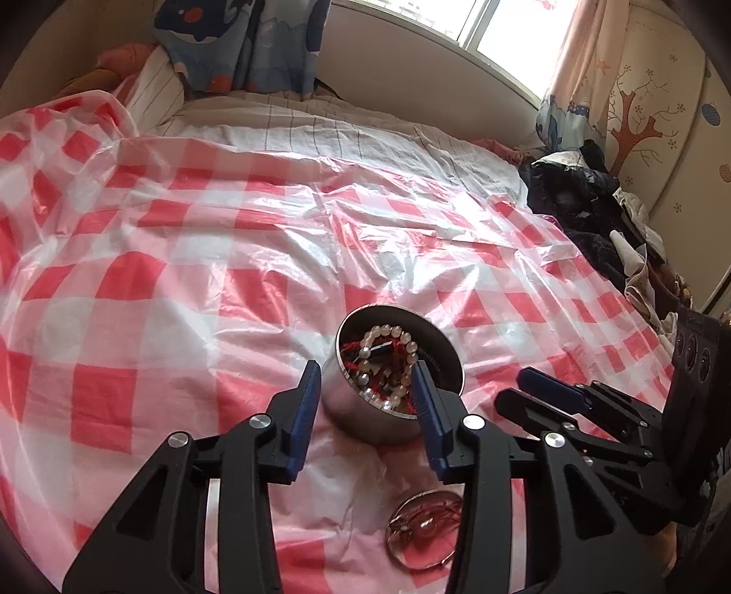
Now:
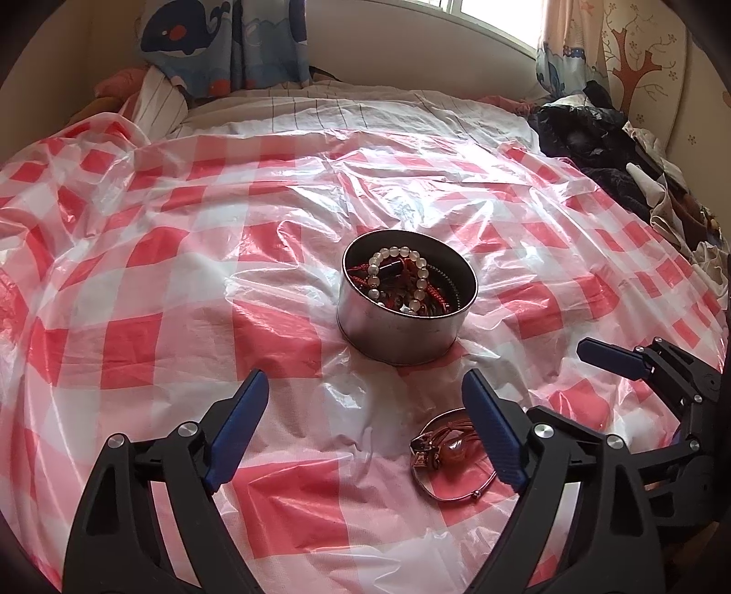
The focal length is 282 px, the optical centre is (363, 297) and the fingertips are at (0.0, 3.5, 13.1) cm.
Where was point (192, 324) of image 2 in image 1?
[172, 394]
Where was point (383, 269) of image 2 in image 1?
[374, 351]
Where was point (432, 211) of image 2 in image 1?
[421, 273]
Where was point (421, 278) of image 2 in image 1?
[410, 363]
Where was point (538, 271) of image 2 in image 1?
[516, 350]
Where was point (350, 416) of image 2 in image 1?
[333, 498]
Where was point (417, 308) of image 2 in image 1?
[403, 394]
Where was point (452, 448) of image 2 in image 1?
[424, 527]
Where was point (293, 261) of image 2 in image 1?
[278, 322]
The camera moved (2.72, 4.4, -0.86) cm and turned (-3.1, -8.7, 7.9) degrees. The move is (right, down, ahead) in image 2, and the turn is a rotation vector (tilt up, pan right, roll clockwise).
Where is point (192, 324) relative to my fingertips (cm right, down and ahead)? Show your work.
Match in image 1: (172, 394)
Lens distortion: too large to triangulate
Estimated depth ≈ 15.6 cm
Right of the camera ≈ -10.9 cm
Down from the camera ≈ 1.7 cm
Offset = (right, down, depth) - fingertips = (-10.9, 1.7, 15.6) - (0.0, 3.5, 13.1) = (-10.9, -1.8, 2.5) cm
Would the fingertips close on that exact spot? no
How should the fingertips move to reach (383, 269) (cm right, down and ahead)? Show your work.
Match in image 1: (374, 351)
Lens distortion: small
Without the rotation = (374, 351) rotated by (3.1, 8.7, -7.9) degrees = (423, 331)
Disparity in y = 331 - 269 = 62 px
Pixels from centre = 331 - 297 = 34 px
Depth = (focal length · move down - pixels from centre · move ahead) / disparity = (282 · 4.4 - 34 · (-0.86)) / 62 = (1240.8 - (-29.24)) / 62 = 1270.04 / 62 = 20.5 cm
Right of the camera = (x - centre x) · depth / focal length = (383 - 363) · 20.5 / 282 = 1.5 cm
Down from the camera = (y - centre y) · depth / focal length = (269 - 297) · 20.5 / 282 = -2.0 cm
Offset = (right, down, depth) - fingertips = (1.5, -2.0, 20.5) - (0.0, 3.5, 13.1) = (1.5, -5.5, 7.4) cm
Would the fingertips close on that exact spot? no
